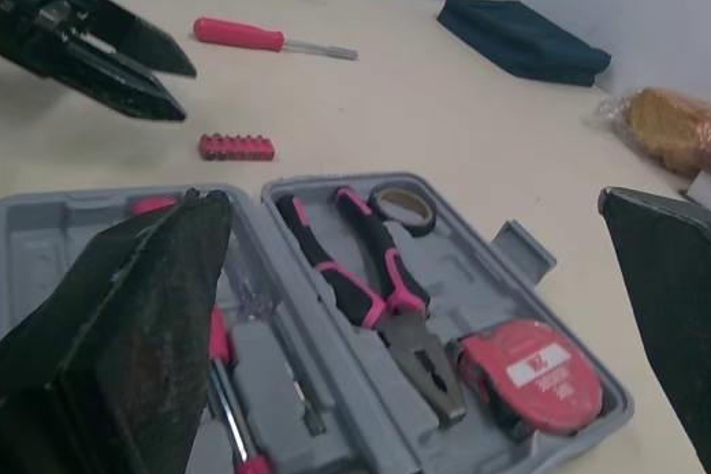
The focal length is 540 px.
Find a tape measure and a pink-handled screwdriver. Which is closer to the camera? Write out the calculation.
Tape measure: pixel (538, 384), depth ~ 23.5 cm
Pink-handled screwdriver: pixel (215, 32), depth ~ 51.0 cm
Depths: 23.5 < 51.0
Answer: tape measure
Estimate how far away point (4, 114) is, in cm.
32.2
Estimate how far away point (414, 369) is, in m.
0.23
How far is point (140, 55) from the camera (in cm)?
36.2
